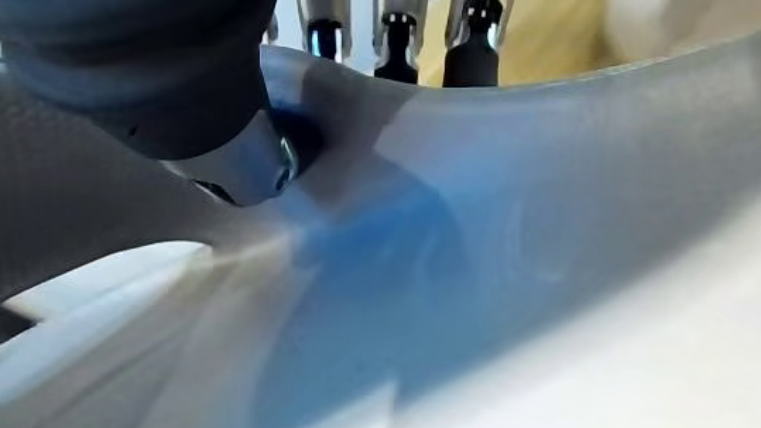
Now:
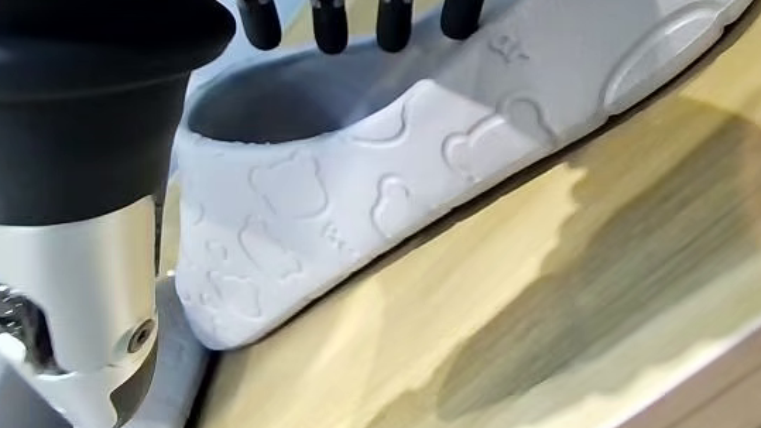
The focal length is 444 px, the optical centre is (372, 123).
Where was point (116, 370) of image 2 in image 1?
moved
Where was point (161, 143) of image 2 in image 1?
on the gripper
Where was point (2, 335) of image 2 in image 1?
moved
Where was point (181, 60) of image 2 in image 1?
on the gripper
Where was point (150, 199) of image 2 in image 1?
on the gripper
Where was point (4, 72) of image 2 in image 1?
on the gripper
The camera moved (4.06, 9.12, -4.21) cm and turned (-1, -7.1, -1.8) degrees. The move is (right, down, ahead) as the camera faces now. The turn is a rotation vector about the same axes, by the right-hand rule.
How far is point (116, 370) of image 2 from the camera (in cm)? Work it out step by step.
In image 1: it moved, so can't triangulate
Depth by eye ≈ 8.5 cm
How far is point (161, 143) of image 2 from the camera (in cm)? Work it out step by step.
In image 1: it moves with the camera, so can't triangulate
Depth by eye ≈ 6.8 cm
